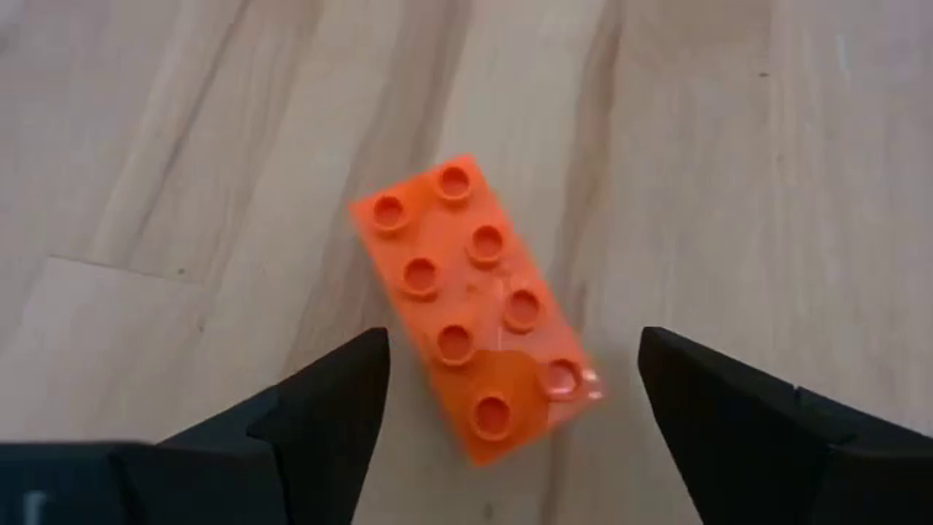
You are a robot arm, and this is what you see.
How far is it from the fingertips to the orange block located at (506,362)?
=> 1.5 cm
